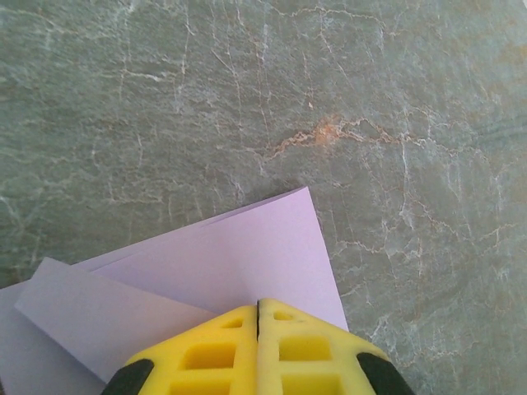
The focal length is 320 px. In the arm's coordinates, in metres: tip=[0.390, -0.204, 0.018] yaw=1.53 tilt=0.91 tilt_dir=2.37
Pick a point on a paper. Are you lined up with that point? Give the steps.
Paper: pixel (222, 259)
Where the gripper would land if lowered straight down: (250, 315)
Gap right in the image ≈ -0.012 m
Gap up in the image ≈ 0.018 m
Image right, in the arm's axes = (cos(yaw), sin(yaw)) = (cos(1.53), sin(1.53)) = (0.041, 0.999)
Image up, in the arm's axes = (-sin(yaw), cos(yaw)) = (-0.999, 0.041)
Move = gap right * image right + gap up * image up = -0.012 * (0.041, 0.999) + 0.018 * (-0.999, 0.041) = (-0.018, -0.011) m
Goal = tip + move = (0.390, -0.204) + (-0.018, -0.011) = (0.372, -0.215) m
Distance to move = sqrt((-0.018)^2 + (-0.011)^2) = 0.021 m
Lined up (within 0.02 m)? 0.021 >= 0.02, so no
